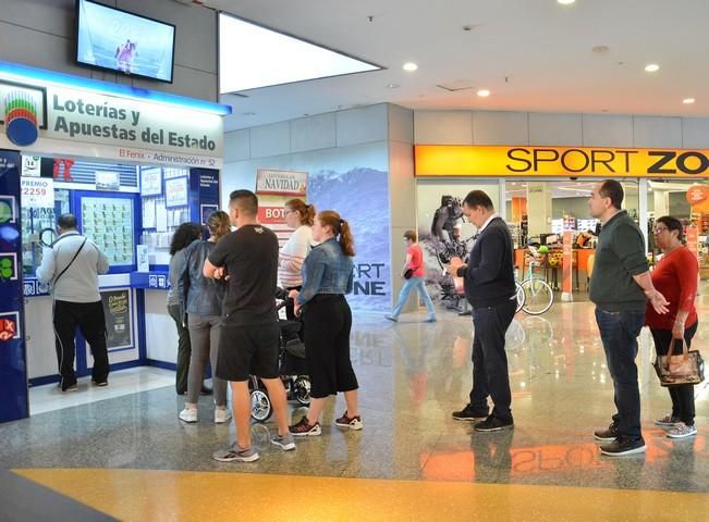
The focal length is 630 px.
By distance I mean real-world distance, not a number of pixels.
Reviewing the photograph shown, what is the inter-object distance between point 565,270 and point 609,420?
323 inches

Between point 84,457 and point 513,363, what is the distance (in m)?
4.21

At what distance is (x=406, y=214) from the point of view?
11219 millimetres

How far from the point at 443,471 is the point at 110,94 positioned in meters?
3.88

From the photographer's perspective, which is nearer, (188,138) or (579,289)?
(188,138)

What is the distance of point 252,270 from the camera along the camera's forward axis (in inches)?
144

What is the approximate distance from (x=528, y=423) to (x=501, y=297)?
3.25 feet

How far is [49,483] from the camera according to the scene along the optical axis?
11.5 ft

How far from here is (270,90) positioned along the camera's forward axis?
959cm

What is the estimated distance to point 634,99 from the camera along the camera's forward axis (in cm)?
1102

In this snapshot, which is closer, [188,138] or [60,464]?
[60,464]

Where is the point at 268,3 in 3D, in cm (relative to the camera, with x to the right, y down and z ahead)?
(-85, -254, 624)

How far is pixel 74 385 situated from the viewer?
5.62m

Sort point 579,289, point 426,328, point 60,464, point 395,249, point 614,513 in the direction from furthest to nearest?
point 579,289, point 395,249, point 426,328, point 60,464, point 614,513

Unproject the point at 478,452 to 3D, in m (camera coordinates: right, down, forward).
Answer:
(0.76, 1.17, 3.86)

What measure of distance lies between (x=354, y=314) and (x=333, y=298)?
7.07 m

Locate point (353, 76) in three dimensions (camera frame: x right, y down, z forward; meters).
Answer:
(-0.02, -2.63, 9.04)

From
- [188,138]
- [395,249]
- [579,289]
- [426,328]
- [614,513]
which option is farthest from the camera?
[579,289]

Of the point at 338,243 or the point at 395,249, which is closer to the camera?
the point at 338,243

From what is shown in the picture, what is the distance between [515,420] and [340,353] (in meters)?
1.39

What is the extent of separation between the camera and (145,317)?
258 inches

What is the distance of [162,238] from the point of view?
20.5ft

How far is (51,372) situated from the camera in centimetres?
585
